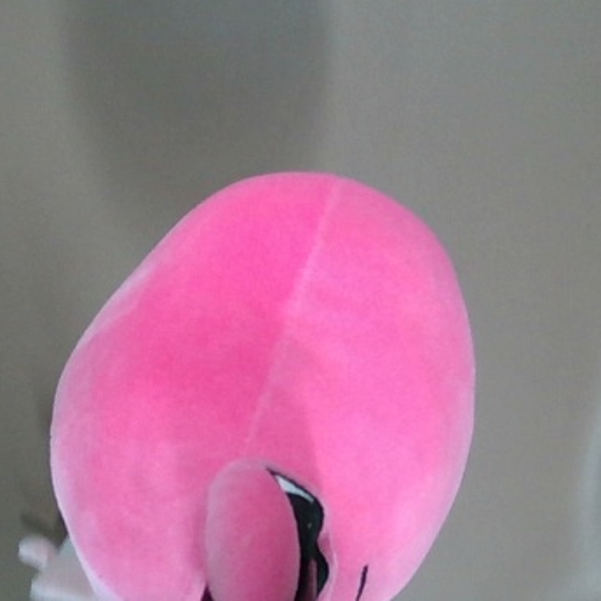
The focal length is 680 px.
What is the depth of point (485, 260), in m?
0.53
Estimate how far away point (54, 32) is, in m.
0.42
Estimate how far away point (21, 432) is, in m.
0.54
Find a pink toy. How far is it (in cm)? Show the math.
Position in the image: (288, 337)
Edge pixels: (85, 332), (416, 568)
Apparent span = √((416 - 85)² + (568 - 332)²) = 407 px
Actual span ≈ 10.7 cm
Distance from the camera = focal length × actual span / apparent span = 680 × 10.7 / 407 = 17.9 cm
